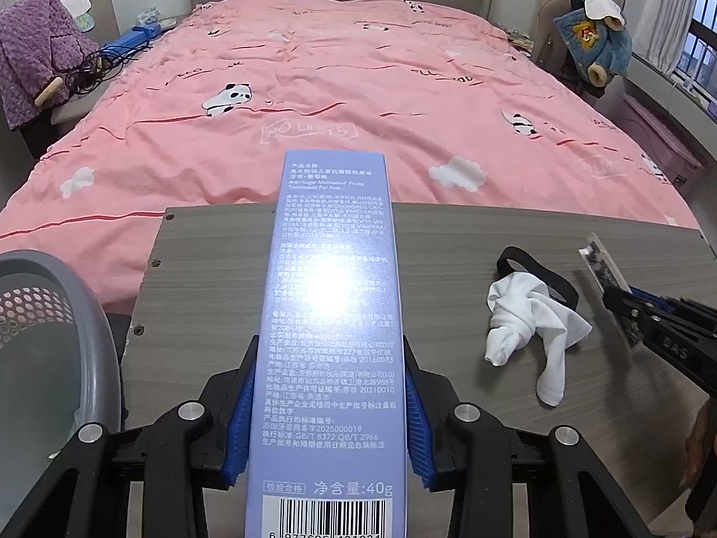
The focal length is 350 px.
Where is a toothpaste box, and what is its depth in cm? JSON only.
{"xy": [327, 445], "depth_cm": 8.3}
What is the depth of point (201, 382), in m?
0.186
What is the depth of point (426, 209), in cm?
28.1
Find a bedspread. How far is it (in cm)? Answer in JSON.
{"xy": [253, 79], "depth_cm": 60.2}
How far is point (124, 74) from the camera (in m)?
0.801
